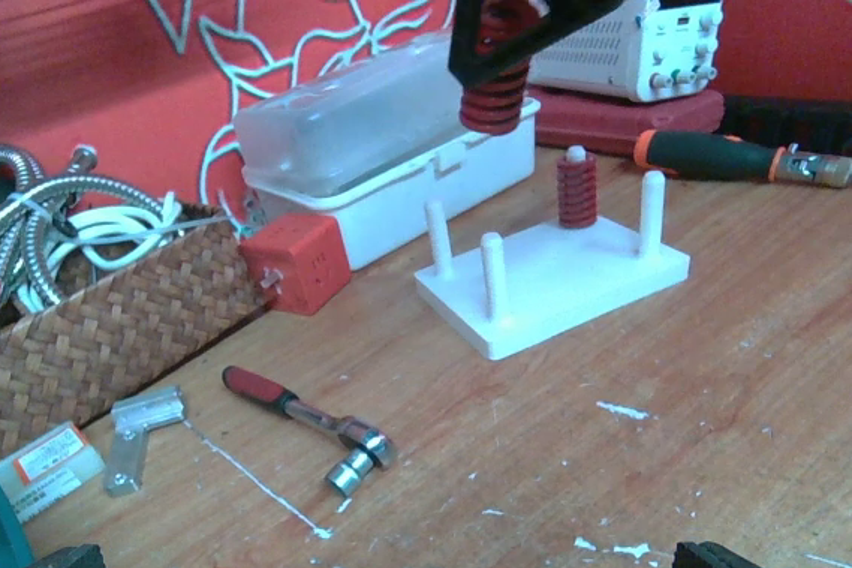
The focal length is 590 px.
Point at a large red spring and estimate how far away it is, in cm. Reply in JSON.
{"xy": [577, 191], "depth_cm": 44.2}
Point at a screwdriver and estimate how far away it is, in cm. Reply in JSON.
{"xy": [694, 156], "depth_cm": 50.3}
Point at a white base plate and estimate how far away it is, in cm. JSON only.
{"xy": [568, 276], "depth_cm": 40.9}
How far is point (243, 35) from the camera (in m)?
0.56
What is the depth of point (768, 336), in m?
0.34
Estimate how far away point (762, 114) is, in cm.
57.8
